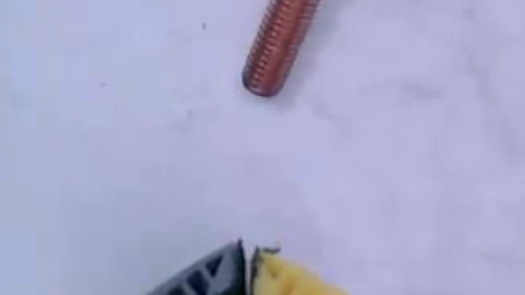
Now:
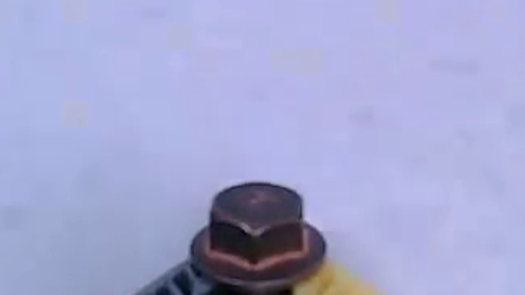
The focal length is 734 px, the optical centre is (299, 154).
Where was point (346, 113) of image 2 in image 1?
out of view
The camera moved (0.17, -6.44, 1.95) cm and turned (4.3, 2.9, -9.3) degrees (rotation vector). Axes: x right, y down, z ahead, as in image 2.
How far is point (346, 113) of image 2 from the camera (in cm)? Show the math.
In image 1: out of view, so can't triangulate
Depth: about 12.6 cm
